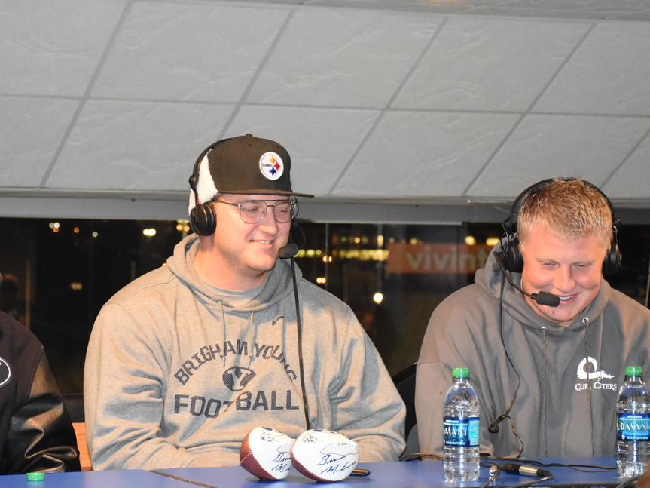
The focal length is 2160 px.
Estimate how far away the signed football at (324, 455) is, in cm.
388.0
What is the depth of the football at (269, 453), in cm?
392.5
